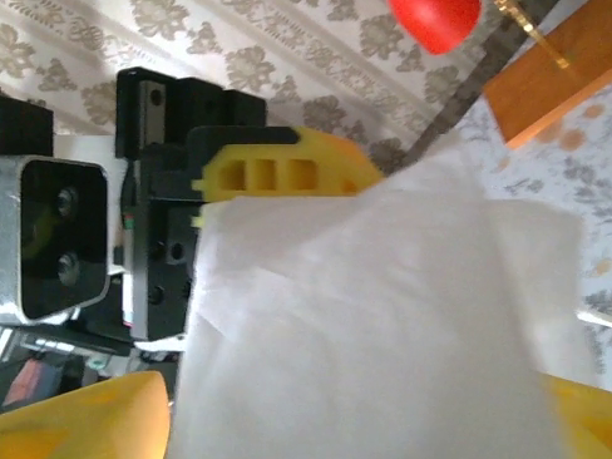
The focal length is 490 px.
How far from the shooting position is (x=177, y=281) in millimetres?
181

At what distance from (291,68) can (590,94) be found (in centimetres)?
38.5

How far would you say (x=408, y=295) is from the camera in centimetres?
8.7

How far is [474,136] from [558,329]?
60.0 cm

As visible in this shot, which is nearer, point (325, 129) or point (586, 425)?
point (586, 425)

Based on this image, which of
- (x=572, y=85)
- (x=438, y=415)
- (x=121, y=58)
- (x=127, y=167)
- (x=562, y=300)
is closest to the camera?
(x=438, y=415)

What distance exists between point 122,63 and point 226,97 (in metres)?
0.500

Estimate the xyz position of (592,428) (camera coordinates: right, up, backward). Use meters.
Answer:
(0.041, -0.029, -0.070)

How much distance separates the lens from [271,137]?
161 mm

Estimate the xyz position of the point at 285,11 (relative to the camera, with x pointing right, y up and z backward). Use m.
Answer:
(-0.028, 0.292, -0.642)

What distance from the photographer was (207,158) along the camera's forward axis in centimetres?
16.5

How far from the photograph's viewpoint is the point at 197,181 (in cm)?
16.7

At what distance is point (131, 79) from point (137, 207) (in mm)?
48

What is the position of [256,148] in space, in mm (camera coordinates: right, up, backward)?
(-16, 27, -162)

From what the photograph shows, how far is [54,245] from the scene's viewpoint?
130 millimetres

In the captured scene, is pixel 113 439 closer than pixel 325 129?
Yes

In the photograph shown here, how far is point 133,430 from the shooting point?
0.081 meters

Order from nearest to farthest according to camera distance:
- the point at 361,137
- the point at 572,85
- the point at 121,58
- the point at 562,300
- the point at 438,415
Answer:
the point at 438,415 → the point at 562,300 → the point at 572,85 → the point at 121,58 → the point at 361,137

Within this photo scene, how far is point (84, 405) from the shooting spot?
0.078 metres

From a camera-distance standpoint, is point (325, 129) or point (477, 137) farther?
point (325, 129)

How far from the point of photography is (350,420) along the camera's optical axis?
0.235 feet

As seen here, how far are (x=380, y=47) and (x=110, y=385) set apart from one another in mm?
695

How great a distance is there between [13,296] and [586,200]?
54.5cm
